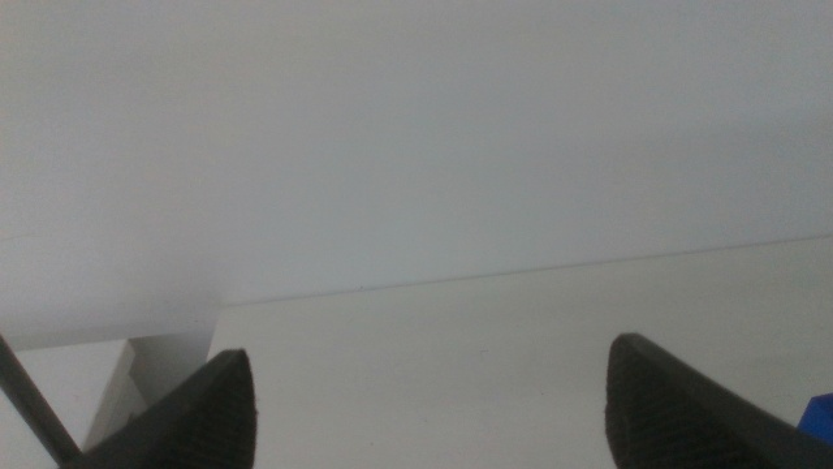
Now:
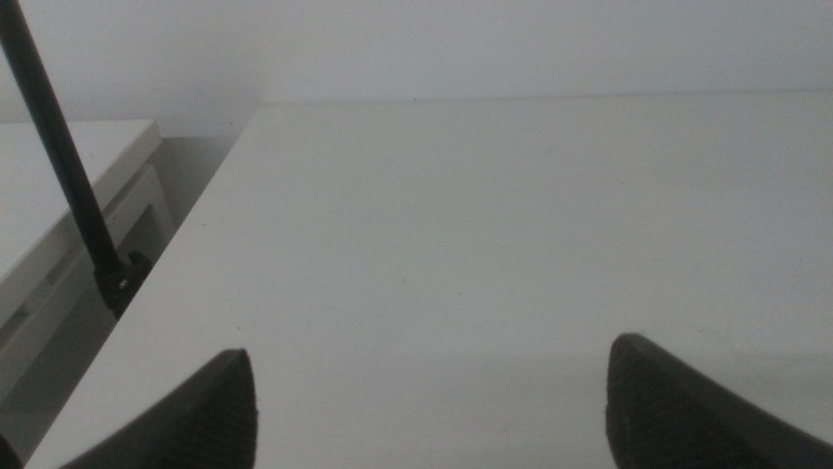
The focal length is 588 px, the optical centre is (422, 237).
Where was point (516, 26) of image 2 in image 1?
[443, 227]
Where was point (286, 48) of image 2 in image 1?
[243, 262]
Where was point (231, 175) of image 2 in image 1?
hidden
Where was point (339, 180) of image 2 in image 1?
[306, 411]
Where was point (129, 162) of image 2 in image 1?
[111, 394]
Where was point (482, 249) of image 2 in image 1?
out of view
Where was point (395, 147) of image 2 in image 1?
[350, 359]
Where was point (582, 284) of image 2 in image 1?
out of view
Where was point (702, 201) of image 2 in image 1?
hidden
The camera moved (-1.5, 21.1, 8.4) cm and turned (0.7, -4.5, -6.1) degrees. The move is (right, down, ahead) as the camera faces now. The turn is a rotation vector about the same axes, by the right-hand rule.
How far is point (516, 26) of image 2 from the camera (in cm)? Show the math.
In image 1: (443, 227)
Lens distortion: small
Corrected for the turn = (443, 227) rotated by (-0.7, 4.5, 6.1) degrees = (490, 239)
Shift in y = 239 − 26 = 213 px
Pixels from centre = 239 − 237 = 2 px
Depth = (focal length × move down − pixels from centre × move ahead) / shift = (588 × 21.1 − 2 × 8.4) / 213 = (12406.8 − 16.8) / 213 = 12390 / 213 = 58.2 cm
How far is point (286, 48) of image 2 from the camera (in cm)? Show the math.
In image 1: (243, 262)
Lens distortion: small
Corrected for the turn = (243, 262) rotated by (-0.7, 4.5, 6.1) degrees = (290, 252)
Shift in y = 252 − 48 = 204 px
Pixels from centre = 252 − 237 = 15 px
Depth = (focal length × move down − pixels from centre × move ahead) / shift = (588 × 21.1 − 15 × 8.4) / 204 = (12406.8 − 126) / 204 = 12280.8 / 204 = 60.2 cm
